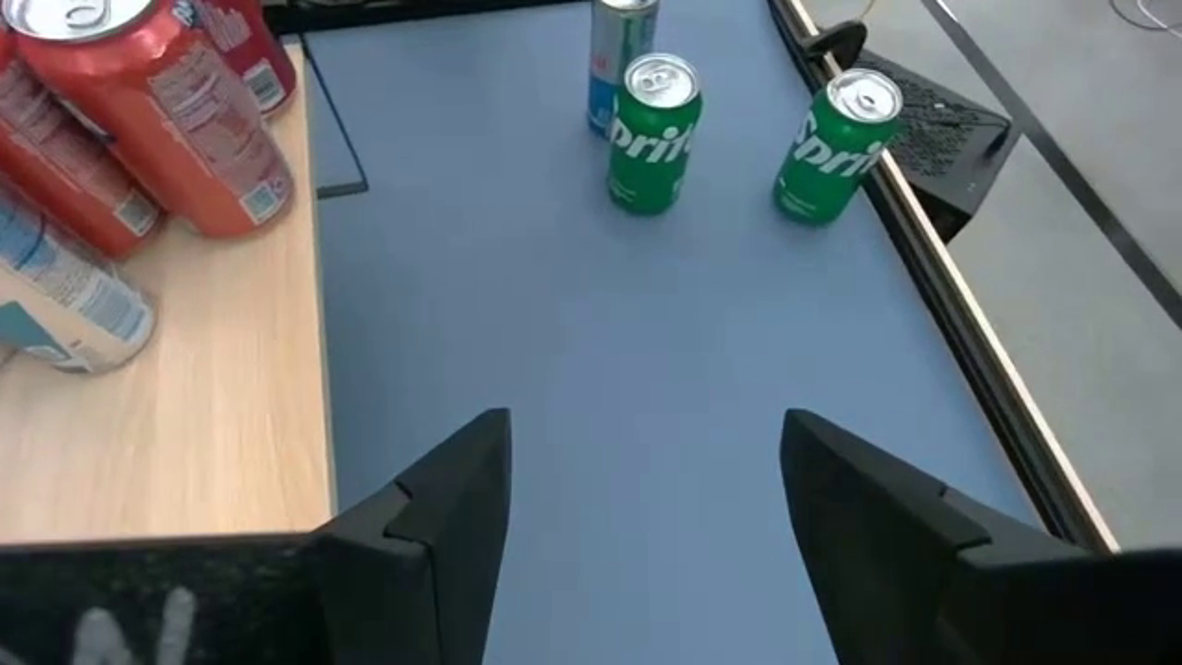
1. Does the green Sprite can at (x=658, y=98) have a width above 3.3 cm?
Yes
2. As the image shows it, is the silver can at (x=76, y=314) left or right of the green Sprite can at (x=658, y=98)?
left
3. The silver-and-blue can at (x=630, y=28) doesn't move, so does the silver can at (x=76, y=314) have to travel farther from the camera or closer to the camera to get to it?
farther
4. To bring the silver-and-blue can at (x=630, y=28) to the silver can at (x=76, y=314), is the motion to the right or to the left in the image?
left
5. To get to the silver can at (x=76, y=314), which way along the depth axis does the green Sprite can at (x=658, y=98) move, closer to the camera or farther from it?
closer
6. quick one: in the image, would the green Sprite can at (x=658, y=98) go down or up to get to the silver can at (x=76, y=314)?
down
